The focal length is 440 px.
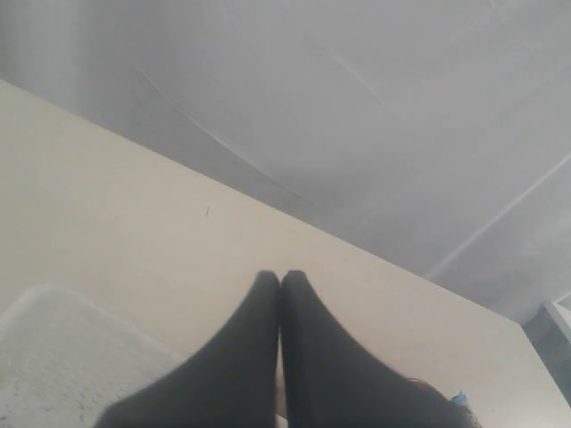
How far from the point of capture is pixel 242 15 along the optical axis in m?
0.723

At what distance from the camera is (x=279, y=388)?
9.3 centimetres

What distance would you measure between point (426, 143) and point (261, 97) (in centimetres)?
37.5

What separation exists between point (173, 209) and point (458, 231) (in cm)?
83.2

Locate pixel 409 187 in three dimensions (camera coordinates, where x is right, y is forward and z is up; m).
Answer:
(0.289, 1.020, 0.016)

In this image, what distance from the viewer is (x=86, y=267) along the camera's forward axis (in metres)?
0.413

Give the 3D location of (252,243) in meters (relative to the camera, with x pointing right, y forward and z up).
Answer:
(-0.043, 0.606, -0.068)

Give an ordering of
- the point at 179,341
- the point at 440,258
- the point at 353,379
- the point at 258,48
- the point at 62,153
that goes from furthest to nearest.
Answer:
the point at 440,258 > the point at 258,48 > the point at 62,153 > the point at 179,341 > the point at 353,379

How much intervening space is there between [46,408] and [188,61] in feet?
1.925

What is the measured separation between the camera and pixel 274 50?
30.17 inches

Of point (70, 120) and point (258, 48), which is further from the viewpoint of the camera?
point (258, 48)

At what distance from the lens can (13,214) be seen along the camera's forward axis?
405 mm

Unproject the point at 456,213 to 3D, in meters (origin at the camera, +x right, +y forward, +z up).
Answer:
(0.427, 1.095, -0.047)

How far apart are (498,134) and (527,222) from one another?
324mm

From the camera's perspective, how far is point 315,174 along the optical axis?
95.3 centimetres

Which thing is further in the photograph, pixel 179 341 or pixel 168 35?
pixel 168 35

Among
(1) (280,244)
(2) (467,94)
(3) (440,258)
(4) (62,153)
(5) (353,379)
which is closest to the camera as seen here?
(5) (353,379)

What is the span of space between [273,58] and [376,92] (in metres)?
0.216

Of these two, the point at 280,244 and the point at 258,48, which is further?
the point at 258,48

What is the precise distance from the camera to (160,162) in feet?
2.000

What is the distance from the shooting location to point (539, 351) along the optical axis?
138.9cm

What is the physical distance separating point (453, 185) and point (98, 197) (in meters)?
0.814

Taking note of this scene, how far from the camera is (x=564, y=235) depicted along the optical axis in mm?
1192
